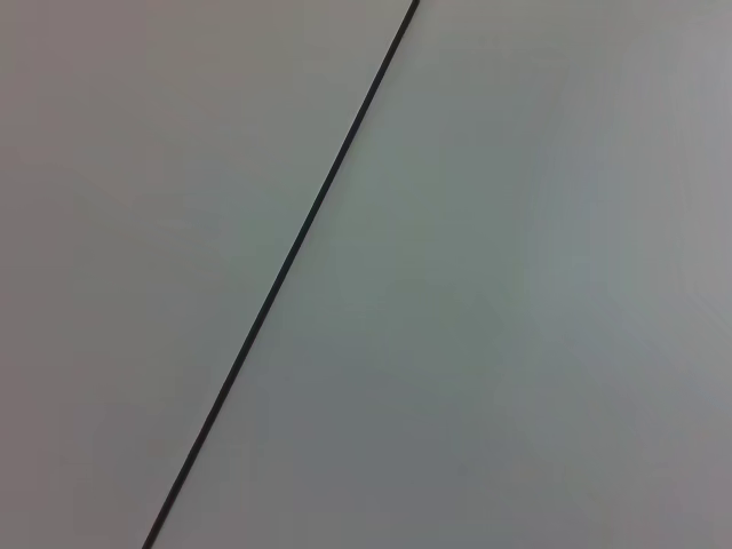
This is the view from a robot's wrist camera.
Is the spot at (492, 388) more than 0.15 m from where the picture was taken? (yes/no) Answer: yes
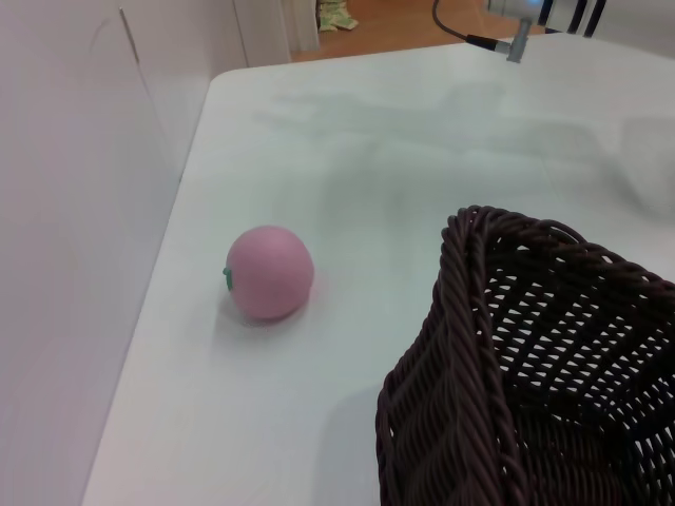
Is the spot at (184, 230) more than 1 m from where the picture was taken? (yes/no) Answer: no
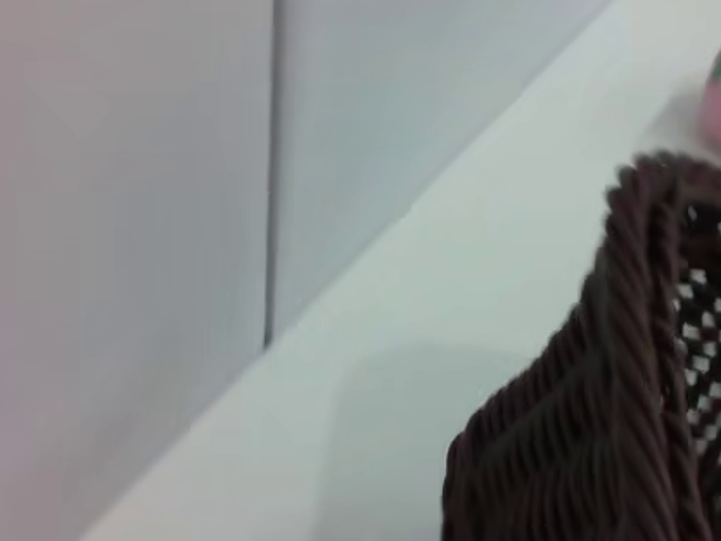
Is the spot at (114, 108) more than 0.5 m from where the picture was taken? (yes/no) Answer: no
